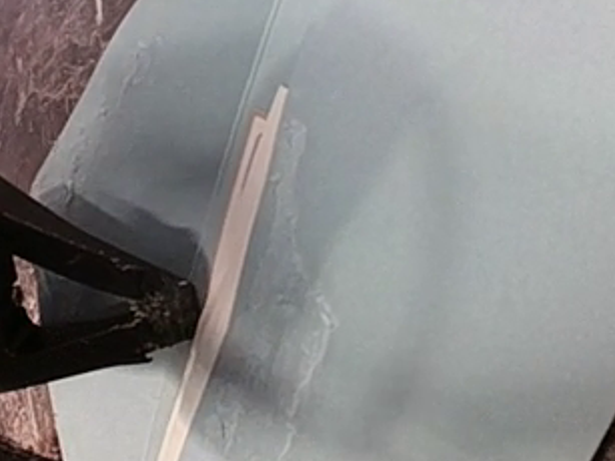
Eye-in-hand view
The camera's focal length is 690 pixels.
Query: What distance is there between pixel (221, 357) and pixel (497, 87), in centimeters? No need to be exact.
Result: My estimate is 9 centimeters.
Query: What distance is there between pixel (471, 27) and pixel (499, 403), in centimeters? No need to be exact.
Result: My estimate is 6 centimeters.
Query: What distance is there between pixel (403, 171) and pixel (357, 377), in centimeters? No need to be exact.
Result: My estimate is 4 centimeters.
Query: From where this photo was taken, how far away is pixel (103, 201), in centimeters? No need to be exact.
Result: Its depth is about 19 centimeters.
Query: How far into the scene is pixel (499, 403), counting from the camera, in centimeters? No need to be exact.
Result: Looks like 10 centimeters.
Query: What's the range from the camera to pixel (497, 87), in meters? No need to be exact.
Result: Around 0.11 meters.
